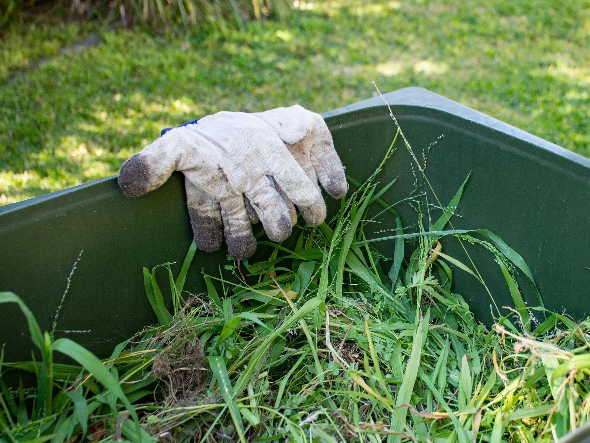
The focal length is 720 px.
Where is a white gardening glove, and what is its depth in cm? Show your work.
Location: (229, 179)
Edges: (133, 155), (325, 208)
Span in pixels = √((325 − 133)² + (208 − 155)²) = 199 px
Real span ≈ 18.9 cm
Distance = focal length × real span / span in pixels = 720 × 18.9 / 199 = 68.4 cm
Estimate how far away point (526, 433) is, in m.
0.612
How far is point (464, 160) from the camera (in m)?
0.767
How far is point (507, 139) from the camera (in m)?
0.712
